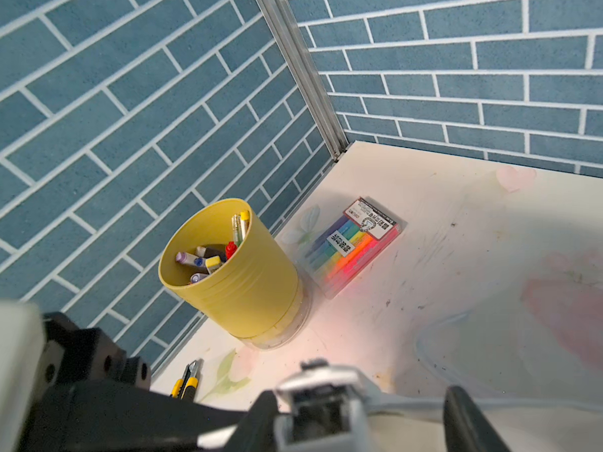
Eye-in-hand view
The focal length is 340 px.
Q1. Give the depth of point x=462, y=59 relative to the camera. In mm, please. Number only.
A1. 413

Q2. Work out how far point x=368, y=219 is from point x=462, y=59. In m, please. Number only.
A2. 0.246

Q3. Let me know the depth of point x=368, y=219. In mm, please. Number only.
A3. 514

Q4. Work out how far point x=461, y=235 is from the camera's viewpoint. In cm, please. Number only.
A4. 42.7

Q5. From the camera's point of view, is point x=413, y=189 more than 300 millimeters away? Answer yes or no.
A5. Yes

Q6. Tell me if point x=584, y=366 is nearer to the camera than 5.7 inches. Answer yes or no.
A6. No

